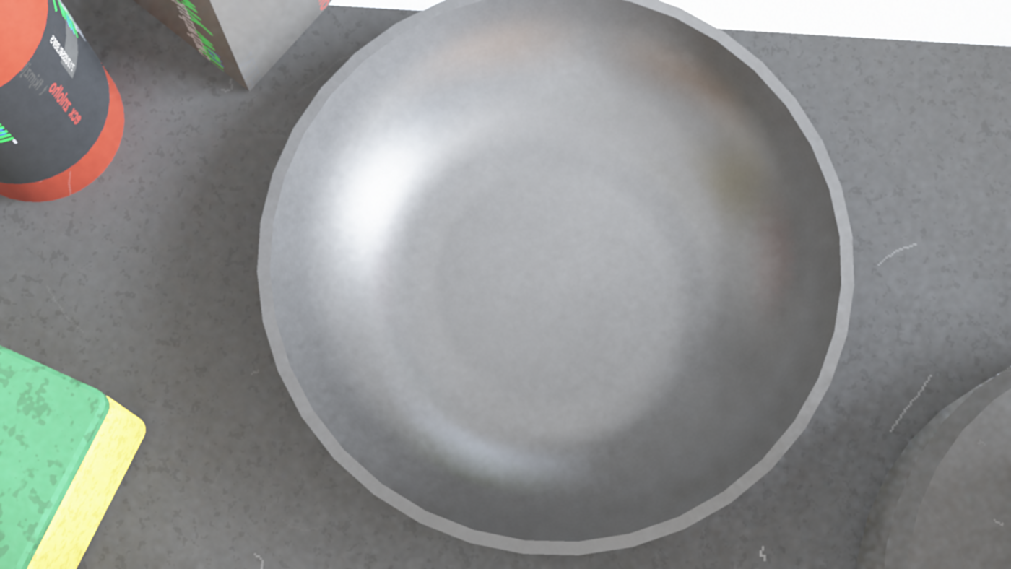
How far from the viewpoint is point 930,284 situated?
0.378 m

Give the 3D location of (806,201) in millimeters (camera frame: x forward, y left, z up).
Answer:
(359, -74, 20)

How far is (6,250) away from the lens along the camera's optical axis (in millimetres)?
379

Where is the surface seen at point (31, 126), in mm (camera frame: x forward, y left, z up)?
(340, 109, 36)

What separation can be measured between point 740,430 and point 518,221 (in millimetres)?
78

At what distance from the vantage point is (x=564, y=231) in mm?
377

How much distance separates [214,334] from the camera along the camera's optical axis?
374 mm

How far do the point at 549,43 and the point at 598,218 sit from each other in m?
0.046

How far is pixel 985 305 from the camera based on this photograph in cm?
37.7

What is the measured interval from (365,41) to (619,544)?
0.152 m

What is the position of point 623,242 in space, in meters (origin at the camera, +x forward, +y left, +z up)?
(0.376, -0.030, 0.011)

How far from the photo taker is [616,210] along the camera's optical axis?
0.378 metres

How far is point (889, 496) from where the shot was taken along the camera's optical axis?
1.132 ft

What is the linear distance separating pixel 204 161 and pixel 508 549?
0.436ft

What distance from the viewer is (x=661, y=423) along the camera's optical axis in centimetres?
36.1

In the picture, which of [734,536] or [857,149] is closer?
[734,536]

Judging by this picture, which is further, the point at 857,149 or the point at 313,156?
the point at 857,149

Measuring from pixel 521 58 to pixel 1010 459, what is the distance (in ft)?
0.503

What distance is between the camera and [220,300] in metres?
0.376
